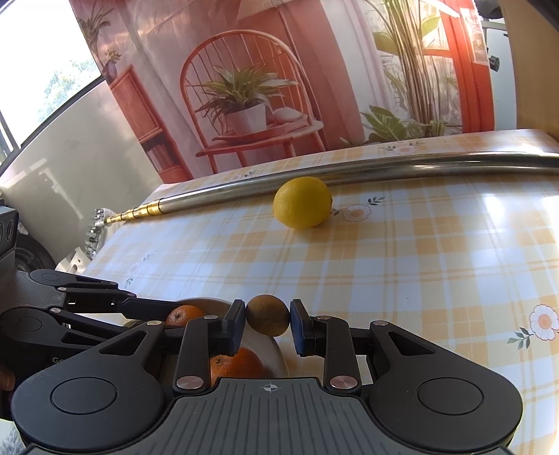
<question>Work out how far the spot at pixel 173,112 is from the camera's viewpoint.</question>
<answer>About 77.7 cm</answer>
<question>Would you say the straight metal pole at 384,166 lies more than 67 cm from where the camera is? Answer yes or no.</question>
<answer>No</answer>
<question>From where this photo was taken, how far away is the spot at pixel 77,187?</question>
<answer>About 107.9 cm</answer>
<question>Is the spot at pixel 226,71 more remote from the camera than the spot at pixel 169,174? Answer yes or no.</question>
<answer>No</answer>
<question>I need to know if the spot at pixel 138,294 is closer than 10 cm to the camera. Answer yes or no.</question>
<answer>No</answer>
<question>What is the depth value of the spot at pixel 119,93?</question>
<answer>About 76.9 cm</answer>
<question>What's the distance to the spot at pixel 264,20 from the camera position?</question>
<answer>About 47.9 cm</answer>
